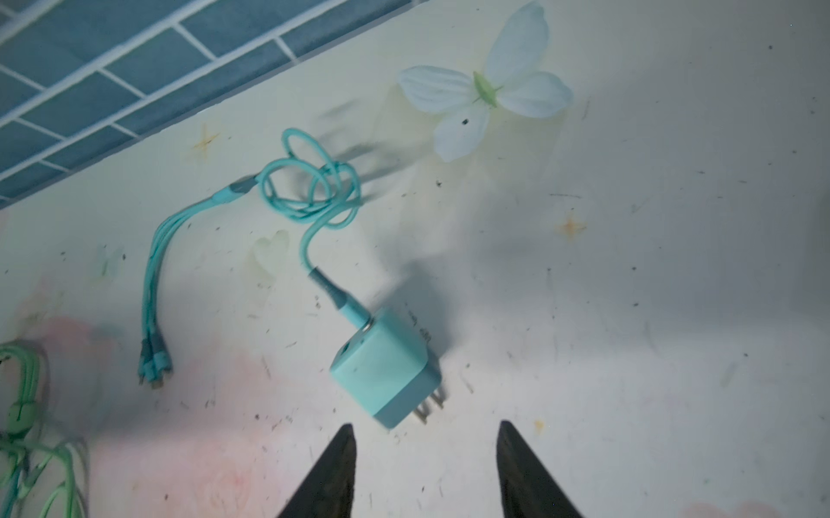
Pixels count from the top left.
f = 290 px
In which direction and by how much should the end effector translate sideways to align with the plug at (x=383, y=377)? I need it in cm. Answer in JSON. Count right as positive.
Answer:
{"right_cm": -1.8}
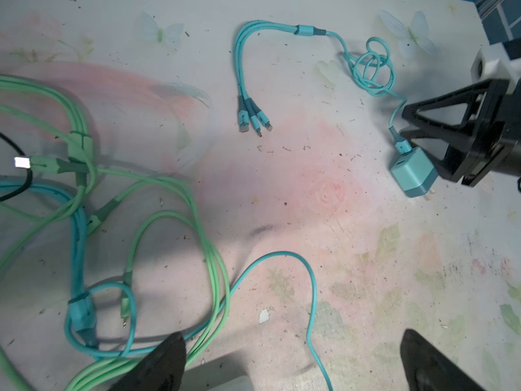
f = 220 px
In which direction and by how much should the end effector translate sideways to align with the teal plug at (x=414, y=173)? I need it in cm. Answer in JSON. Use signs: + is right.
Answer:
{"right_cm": 15.1}
